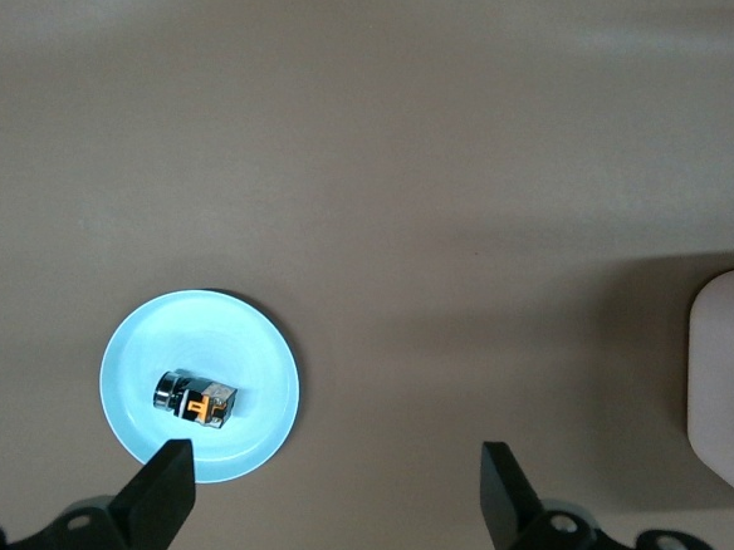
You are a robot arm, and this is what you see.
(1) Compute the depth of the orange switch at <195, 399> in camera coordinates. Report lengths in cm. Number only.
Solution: 43.0
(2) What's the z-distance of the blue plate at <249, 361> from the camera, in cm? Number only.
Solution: 45.7
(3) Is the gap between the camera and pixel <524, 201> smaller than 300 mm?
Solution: Nope.
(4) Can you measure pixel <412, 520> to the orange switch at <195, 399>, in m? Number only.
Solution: 0.244
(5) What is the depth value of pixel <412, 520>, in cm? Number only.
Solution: 47.8
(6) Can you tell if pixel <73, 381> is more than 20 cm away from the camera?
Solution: Yep.
